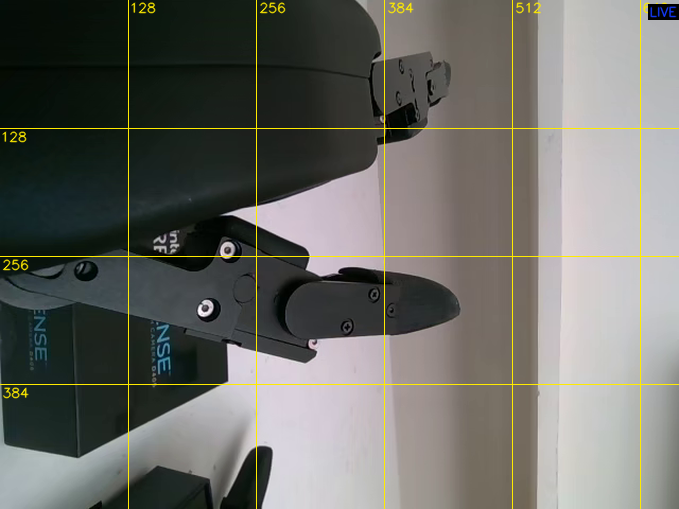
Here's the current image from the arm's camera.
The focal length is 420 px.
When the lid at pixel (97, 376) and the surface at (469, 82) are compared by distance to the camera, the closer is the lid at pixel (97, 376).
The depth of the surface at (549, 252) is 40.8 cm.
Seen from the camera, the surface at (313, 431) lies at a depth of 33.1 cm.
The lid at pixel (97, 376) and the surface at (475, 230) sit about 39.3 cm from each other.
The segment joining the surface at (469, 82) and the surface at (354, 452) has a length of 38.7 cm.
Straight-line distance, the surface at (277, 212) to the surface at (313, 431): 17.7 cm.
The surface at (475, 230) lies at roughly 45.1 cm from the camera.
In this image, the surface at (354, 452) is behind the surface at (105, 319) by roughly 26.0 cm.
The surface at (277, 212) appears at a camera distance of 29.1 cm.
